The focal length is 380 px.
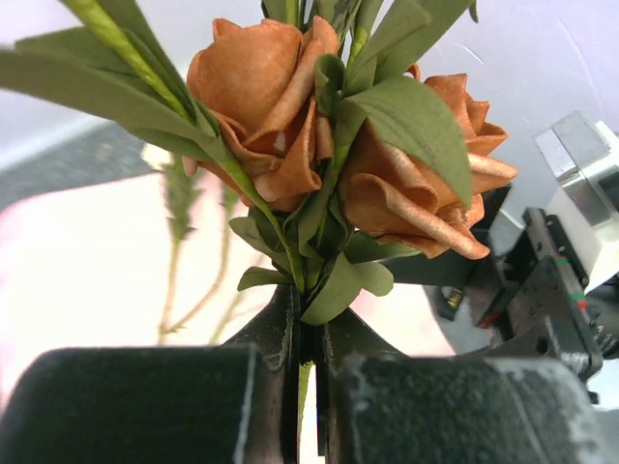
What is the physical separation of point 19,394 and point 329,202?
71 mm

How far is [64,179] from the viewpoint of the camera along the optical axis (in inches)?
23.35

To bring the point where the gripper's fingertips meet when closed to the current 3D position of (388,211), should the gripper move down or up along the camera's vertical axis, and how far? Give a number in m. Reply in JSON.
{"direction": "up", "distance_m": 0.024}

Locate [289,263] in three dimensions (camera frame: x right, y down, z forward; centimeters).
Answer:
(-0.7, 0.9, 11.0)

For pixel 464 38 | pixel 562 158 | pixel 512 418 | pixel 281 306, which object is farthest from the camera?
pixel 464 38

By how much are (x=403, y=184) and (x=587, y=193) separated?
126mm

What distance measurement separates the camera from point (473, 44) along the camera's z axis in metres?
0.604

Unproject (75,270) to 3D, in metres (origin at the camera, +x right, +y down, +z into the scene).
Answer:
(-0.324, 0.049, 0.508)

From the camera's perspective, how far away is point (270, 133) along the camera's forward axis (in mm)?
81

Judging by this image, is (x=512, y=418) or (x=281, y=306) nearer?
(x=512, y=418)

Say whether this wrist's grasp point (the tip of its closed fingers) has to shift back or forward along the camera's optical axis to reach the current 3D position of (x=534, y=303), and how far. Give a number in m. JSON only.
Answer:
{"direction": "forward", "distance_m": 0.048}

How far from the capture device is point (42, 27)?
0.505 m

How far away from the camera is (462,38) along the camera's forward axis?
61.2 cm

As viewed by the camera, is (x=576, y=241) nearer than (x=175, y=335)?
Yes

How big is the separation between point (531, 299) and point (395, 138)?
0.557 ft

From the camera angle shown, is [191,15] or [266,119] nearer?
[266,119]

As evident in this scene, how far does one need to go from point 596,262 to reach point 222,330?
458mm

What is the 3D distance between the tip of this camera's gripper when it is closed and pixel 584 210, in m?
0.125

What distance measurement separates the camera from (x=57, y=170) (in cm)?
59.8

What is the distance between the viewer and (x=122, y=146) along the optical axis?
2.087 ft

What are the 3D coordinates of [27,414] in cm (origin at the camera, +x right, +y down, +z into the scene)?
(-2.3, 1.5, 3.0)

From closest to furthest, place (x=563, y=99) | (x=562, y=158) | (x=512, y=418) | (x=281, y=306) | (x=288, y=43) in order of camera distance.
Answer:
(x=512, y=418)
(x=288, y=43)
(x=281, y=306)
(x=562, y=158)
(x=563, y=99)

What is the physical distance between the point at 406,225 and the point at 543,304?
0.476ft

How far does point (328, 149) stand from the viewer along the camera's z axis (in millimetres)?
83

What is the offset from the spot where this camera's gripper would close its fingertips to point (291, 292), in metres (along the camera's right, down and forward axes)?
(-0.006, 0.000, -0.031)

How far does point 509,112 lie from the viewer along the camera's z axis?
0.623m
